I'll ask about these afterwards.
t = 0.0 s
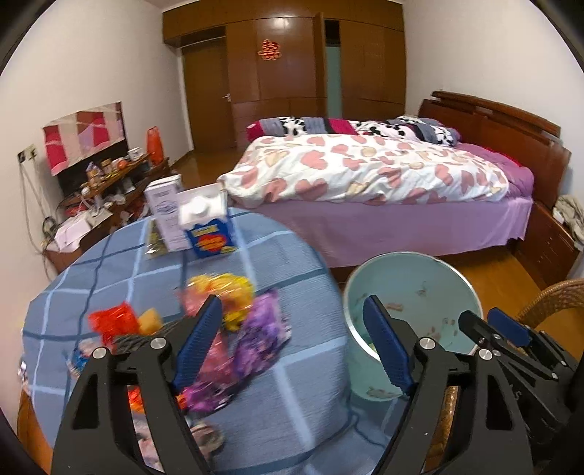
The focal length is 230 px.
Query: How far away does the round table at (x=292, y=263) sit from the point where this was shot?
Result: Around 32.5 centimetres
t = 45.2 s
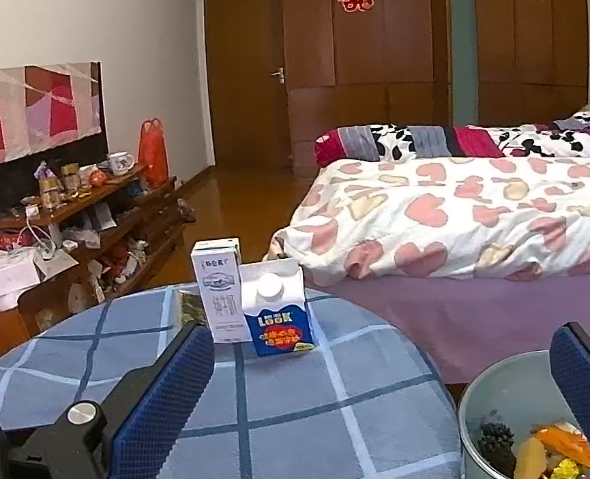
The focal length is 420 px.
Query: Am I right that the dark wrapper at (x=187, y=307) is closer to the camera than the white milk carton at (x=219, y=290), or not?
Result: No
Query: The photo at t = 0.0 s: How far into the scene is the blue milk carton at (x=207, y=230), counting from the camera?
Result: Around 33.1 centimetres
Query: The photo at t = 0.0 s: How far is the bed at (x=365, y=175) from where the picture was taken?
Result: Around 77.7 centimetres
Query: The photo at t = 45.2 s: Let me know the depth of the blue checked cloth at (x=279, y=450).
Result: Around 36.1 centimetres
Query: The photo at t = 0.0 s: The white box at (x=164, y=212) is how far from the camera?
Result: Around 32.9 centimetres
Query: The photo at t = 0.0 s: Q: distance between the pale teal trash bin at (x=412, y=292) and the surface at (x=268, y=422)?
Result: Around 34.5 centimetres
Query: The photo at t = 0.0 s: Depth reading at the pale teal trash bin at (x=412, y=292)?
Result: Around 37.9 centimetres
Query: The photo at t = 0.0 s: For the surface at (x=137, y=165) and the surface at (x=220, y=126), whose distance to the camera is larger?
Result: The surface at (x=220, y=126)
